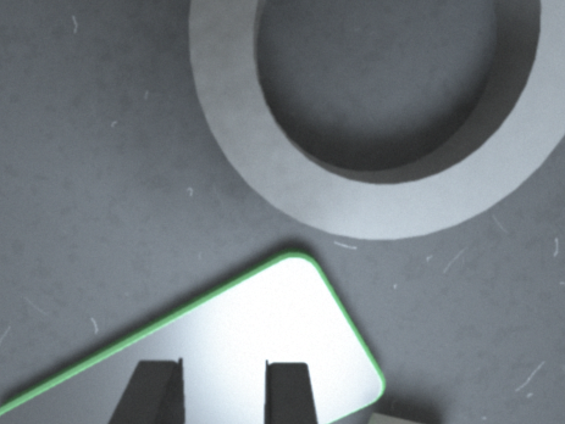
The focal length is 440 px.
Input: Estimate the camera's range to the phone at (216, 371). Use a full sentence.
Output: The distance between the lens and the phone at (216, 371) is 16.2cm.
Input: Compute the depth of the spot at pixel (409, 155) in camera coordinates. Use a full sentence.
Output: The spot at pixel (409, 155) appears at a camera distance of 15.1cm.
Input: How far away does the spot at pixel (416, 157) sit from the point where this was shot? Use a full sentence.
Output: The spot at pixel (416, 157) sits 15.1cm from the camera.
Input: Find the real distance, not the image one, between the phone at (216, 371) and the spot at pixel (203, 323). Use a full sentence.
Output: Measured in 3D, the distance from the phone at (216, 371) to the spot at pixel (203, 323) is 2.1cm.
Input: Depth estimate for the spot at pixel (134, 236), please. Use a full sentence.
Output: The range from the camera to the spot at pixel (134, 236) is 15.7cm.
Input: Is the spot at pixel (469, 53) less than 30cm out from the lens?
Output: Yes
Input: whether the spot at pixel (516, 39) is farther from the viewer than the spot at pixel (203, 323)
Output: No
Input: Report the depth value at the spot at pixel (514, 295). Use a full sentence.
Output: The camera is separated from the spot at pixel (514, 295) by 16.5cm.
